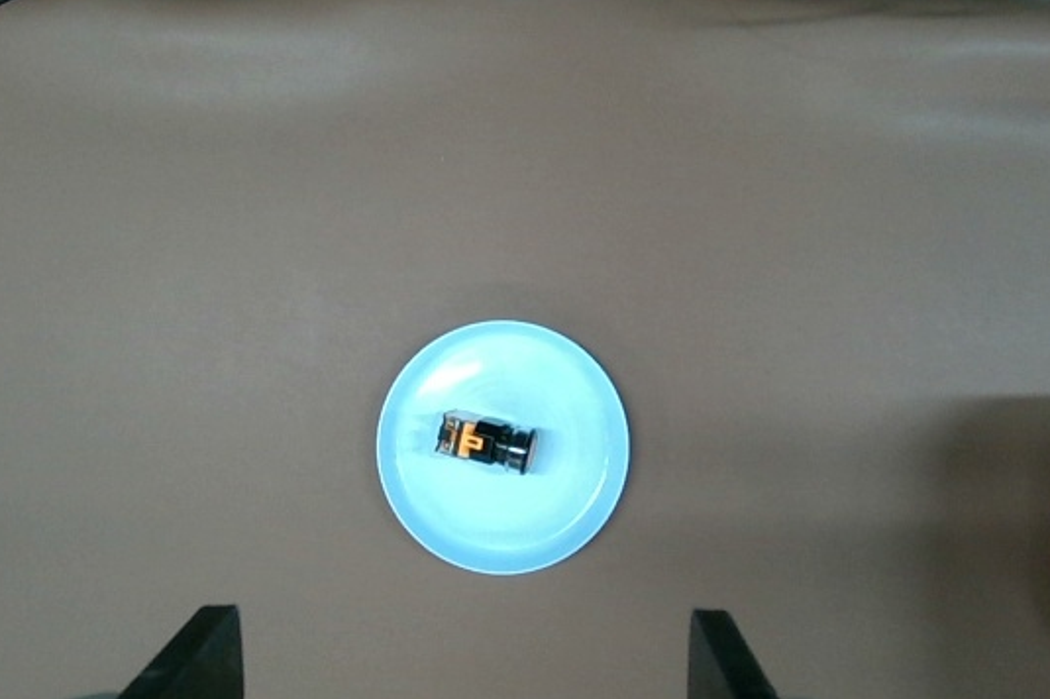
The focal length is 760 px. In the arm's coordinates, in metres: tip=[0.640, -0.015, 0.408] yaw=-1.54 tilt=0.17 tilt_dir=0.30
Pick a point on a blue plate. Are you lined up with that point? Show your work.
Blue plate: pixel (491, 521)
Spot straight below the gripper: (526, 486)
Gap right in the picture ≈ -0.027 m
Gap up in the picture ≈ -0.025 m
Picture right, in the arm's axes = (cos(yaw), sin(yaw)) = (cos(-1.54), sin(-1.54)) = (0.031, -1.000)
Picture up, in the arm's axes = (-sin(yaw), cos(yaw)) = (1.000, 0.031)
Move = gap right * picture right + gap up * picture up = -0.027 * (0.031, -1.000) + (-0.025) * (1.000, 0.031) = (-0.026, 0.026) m
New position = tip + move = (0.640, -0.015) + (-0.026, 0.026) = (0.614, 0.011) m
Length of the move = sqrt((-0.026)^2 + 0.026^2) = 0.037 m
Lined up (within 0.02 m)? 0.037 >= 0.02, so no
